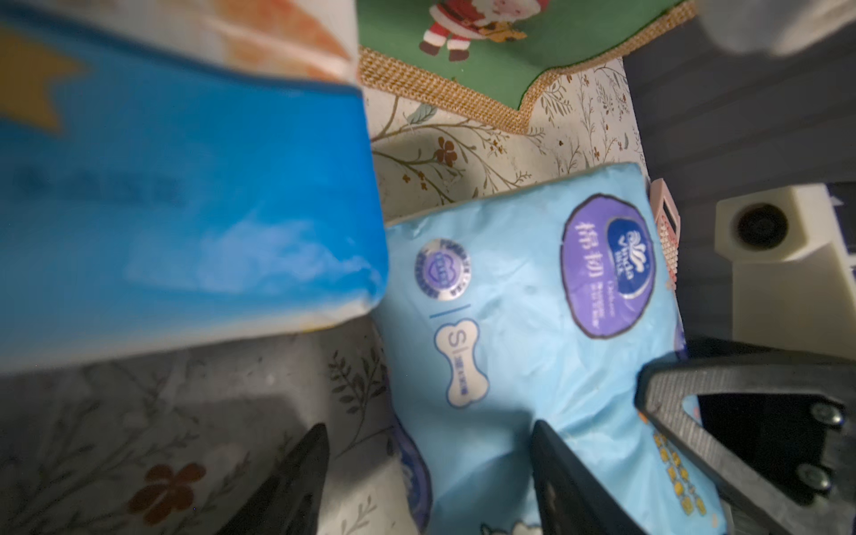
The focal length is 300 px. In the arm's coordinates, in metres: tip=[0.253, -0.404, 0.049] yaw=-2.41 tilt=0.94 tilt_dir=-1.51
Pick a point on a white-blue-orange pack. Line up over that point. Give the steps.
White-blue-orange pack: at (185, 199)
Going straight down, the gripper lands at: (428, 436)
Gap right in the picture ≈ -0.068 m
Gap up in the picture ≈ 0.042 m
Picture right, in the arm's axes = (cos(yaw), sin(yaw)) = (cos(-2.41), sin(-2.41)) = (-0.744, -0.668)
Picture up, in the arm's axes = (-sin(yaw), cos(yaw)) = (0.668, -0.744)
Move = gap right * picture right + gap up * picture up = -0.068 * (-0.744, -0.668) + 0.042 * (0.668, -0.744) = (0.079, 0.014) m
New position = tip + move = (0.253, -0.404) + (0.079, 0.014) = (0.332, -0.390) m
Length of the move = sqrt(0.079^2 + 0.014^2) = 0.080 m
Lined up before moving (within 0.02 m)? 0.080 >= 0.02, so no
